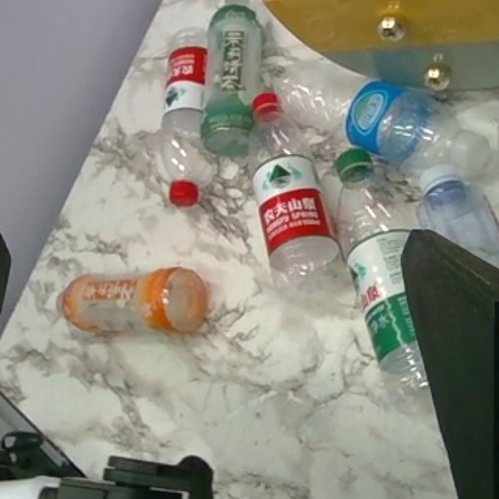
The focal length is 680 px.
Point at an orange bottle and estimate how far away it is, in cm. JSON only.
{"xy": [156, 300], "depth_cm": 65.8}
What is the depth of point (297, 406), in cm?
58.3
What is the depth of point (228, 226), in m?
0.73
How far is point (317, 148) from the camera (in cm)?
69.1
